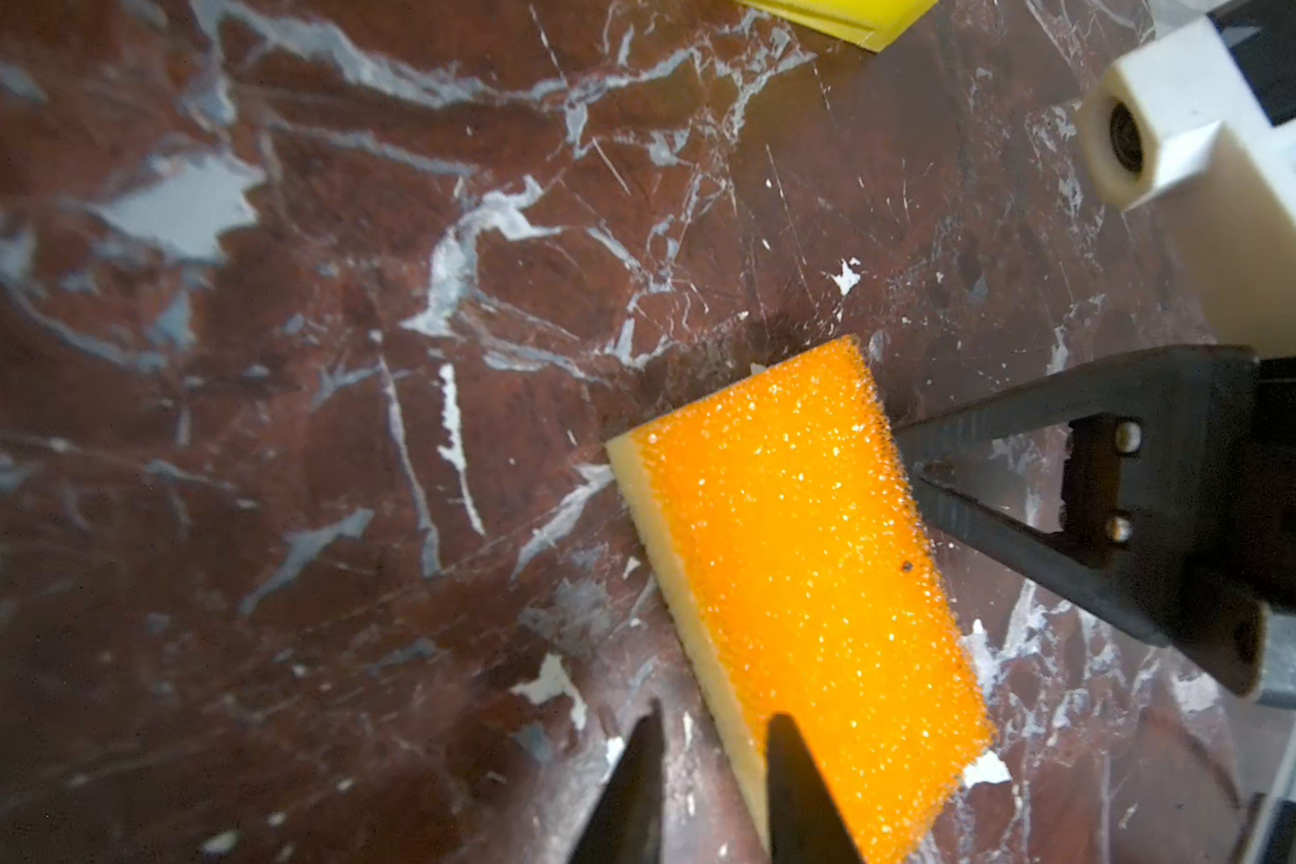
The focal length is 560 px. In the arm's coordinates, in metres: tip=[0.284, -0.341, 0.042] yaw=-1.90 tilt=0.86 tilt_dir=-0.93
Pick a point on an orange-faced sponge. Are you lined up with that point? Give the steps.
Orange-faced sponge: pixel (764, 489)
Going straight down, the gripper lands at: (626, 710)
Error right in the picture ≈ 0.022 m
Error up in the picture ≈ 0.043 m
Picture right, in the arm's axes = (cos(yaw), sin(yaw)) = (cos(-1.90), sin(-1.90)) = (-0.323, -0.946)
Picture up, in the arm's axes = (-sin(yaw), cos(yaw)) = (0.946, -0.323)
Move = error right × picture right + error up × picture up = 0.022 × (-0.323, -0.946) + 0.043 × (0.946, -0.323) = (0.034, -0.035) m
Target = tip + move = (0.284, -0.341) + (0.034, -0.035) = (0.318, -0.376) m
Length of the move = √(0.034² + (-0.035)²) = 0.049 m
Lined up (within 0.02 m)? 0.049 ≥ 0.02, so no
